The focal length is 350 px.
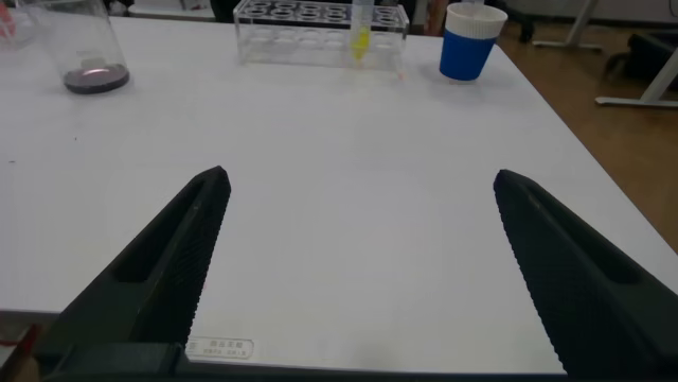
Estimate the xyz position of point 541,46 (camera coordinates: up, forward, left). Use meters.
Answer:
(1.164, 2.675, -1.612)

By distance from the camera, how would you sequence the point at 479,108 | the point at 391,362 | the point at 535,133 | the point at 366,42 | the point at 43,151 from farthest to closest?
the point at 366,42, the point at 479,108, the point at 535,133, the point at 43,151, the point at 391,362

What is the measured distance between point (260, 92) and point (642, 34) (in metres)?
2.907

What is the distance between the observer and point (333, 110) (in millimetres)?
424

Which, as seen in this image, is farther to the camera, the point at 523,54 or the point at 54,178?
the point at 523,54

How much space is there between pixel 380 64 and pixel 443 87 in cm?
10.1

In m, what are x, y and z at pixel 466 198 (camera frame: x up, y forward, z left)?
(-0.004, 0.321, -0.122)

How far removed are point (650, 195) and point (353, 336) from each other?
1.806m

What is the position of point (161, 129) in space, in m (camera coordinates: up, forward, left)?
(0.071, 0.377, 0.193)

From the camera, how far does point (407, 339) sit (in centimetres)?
22.2

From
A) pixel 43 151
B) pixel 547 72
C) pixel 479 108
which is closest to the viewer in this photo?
pixel 43 151

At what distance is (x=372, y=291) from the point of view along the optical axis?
246 mm

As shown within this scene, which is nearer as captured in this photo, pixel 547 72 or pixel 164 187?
pixel 164 187

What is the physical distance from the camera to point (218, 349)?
0.211m

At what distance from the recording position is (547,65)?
2415 millimetres

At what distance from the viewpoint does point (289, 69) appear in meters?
0.502

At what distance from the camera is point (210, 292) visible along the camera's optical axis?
0.238 metres

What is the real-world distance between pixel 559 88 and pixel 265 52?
2264 mm

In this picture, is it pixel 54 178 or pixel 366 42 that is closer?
pixel 54 178

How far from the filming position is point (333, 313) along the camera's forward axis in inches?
9.14

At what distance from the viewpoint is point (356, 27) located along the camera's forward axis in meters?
0.472

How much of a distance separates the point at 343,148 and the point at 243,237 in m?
0.151

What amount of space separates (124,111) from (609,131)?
2.226 m
